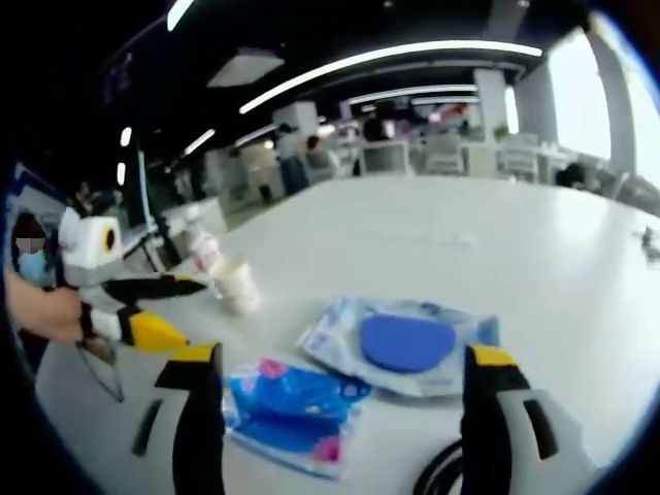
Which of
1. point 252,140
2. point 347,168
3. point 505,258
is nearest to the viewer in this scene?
point 505,258

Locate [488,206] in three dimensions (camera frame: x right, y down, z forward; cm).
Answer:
(40.7, -12.3, 49.9)

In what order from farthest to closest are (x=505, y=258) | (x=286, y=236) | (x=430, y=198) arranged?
(x=430, y=198)
(x=286, y=236)
(x=505, y=258)

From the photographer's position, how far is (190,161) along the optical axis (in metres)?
3.989

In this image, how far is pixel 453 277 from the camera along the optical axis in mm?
301

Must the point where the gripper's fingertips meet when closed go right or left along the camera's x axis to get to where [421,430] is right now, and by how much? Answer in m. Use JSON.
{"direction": "right", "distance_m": 0.058}

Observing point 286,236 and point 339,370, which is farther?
point 286,236

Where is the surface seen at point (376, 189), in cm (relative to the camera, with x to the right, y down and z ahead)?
(13.9, -23.7, 81.1)

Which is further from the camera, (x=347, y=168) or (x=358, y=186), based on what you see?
(x=347, y=168)

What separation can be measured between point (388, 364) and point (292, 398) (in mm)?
101

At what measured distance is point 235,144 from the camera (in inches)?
180.34

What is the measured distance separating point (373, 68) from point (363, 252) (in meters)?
5.362

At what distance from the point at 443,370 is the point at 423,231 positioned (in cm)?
32.7

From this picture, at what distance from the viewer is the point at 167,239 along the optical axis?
2.145ft

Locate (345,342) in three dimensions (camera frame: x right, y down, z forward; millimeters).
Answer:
(6, 103, 232)

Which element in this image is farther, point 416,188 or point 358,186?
point 358,186

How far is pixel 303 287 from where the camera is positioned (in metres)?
0.357

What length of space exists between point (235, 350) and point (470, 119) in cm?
593.0

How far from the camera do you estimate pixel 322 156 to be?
273.2cm

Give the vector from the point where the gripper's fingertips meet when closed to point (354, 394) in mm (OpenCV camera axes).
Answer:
(1, 77, 44)

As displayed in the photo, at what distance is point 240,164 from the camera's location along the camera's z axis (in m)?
4.784

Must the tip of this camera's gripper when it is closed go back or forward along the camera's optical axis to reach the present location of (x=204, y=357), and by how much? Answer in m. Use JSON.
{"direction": "back", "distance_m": 0.052}

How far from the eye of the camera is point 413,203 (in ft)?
1.987

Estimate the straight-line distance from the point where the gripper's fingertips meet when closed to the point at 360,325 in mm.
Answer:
126

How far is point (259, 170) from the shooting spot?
4.663 m

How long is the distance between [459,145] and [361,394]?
3.051 meters

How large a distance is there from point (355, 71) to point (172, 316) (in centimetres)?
562.9
